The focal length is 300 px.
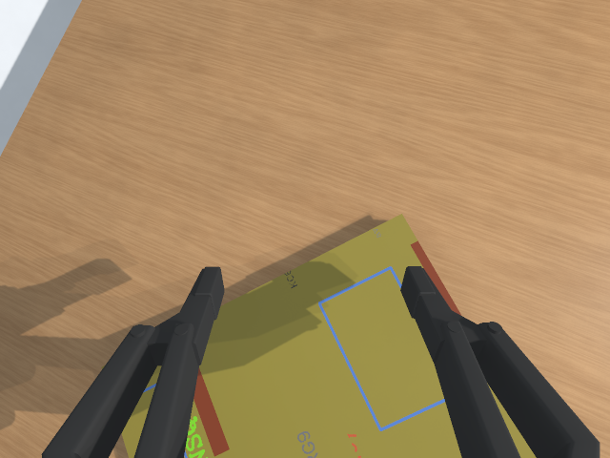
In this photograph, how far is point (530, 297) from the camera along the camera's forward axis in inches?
6.41

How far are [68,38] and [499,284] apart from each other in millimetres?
359

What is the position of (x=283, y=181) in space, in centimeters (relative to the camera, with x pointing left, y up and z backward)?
(1.4, 3.1, -19.5)

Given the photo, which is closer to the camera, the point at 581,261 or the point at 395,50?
the point at 581,261

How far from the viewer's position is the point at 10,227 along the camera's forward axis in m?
0.221

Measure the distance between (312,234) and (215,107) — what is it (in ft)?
0.374

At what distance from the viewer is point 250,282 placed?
0.187 m

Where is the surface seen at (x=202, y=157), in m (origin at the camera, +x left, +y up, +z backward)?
(0.070, 0.049, -0.207)

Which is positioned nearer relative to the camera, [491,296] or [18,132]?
[491,296]

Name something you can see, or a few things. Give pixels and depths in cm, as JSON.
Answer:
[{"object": "book", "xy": [323, 364], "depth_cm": 16.4}]

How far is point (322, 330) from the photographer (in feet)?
0.546

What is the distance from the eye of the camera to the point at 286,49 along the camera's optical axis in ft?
0.691

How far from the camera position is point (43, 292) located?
208mm

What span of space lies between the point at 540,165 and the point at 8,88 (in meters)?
0.602

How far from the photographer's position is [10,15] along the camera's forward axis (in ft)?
1.250

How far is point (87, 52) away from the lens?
0.237 metres

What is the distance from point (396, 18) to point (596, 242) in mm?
181

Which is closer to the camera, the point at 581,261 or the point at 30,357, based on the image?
the point at 581,261
